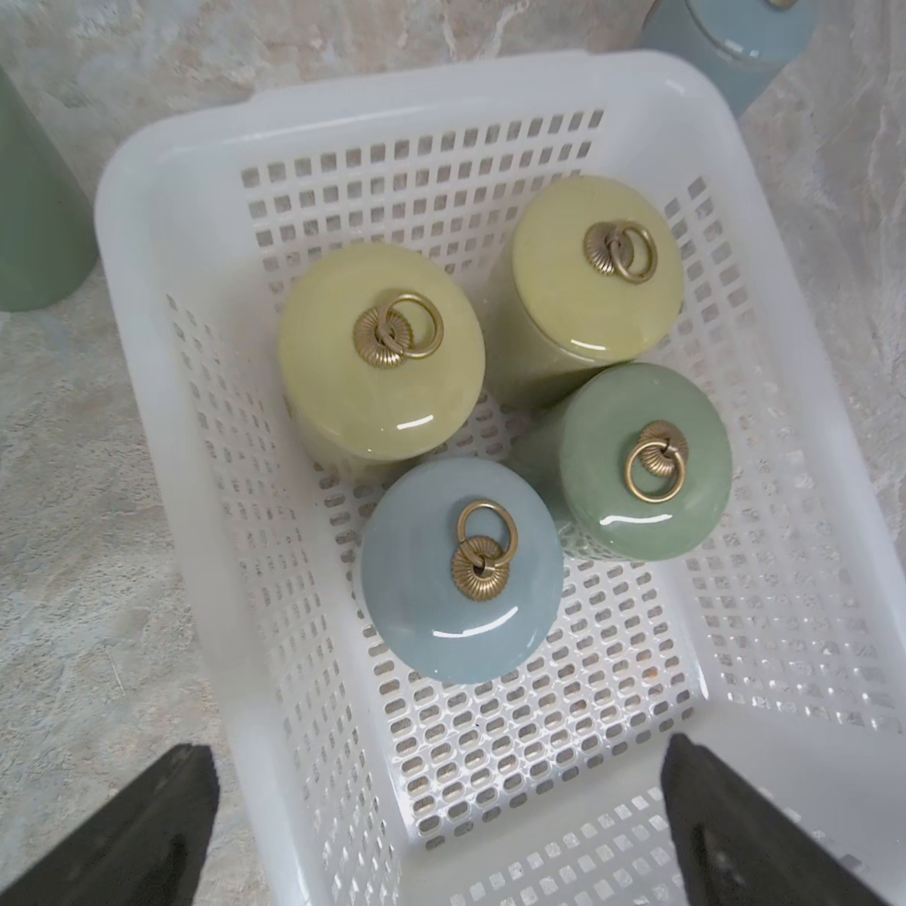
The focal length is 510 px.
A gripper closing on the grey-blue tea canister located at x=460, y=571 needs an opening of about 7.6 cm.
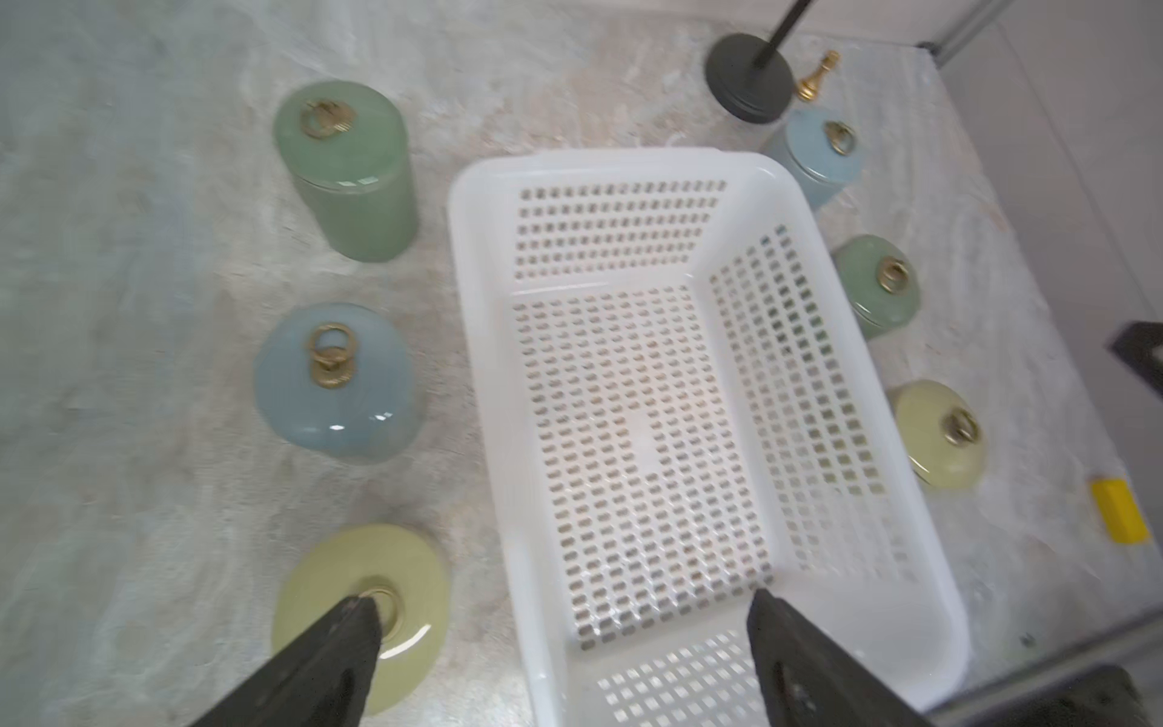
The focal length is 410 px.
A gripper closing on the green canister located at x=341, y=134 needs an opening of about 7.3 cm.
